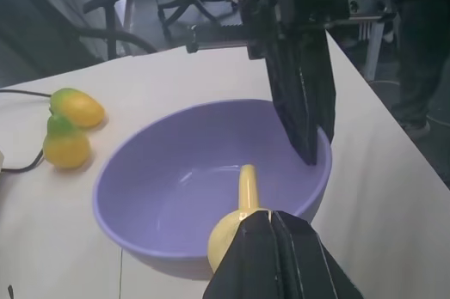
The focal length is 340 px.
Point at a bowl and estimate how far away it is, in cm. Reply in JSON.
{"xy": [165, 188], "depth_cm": 23.1}
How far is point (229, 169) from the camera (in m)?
0.236
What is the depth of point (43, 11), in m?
0.956
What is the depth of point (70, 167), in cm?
46.3
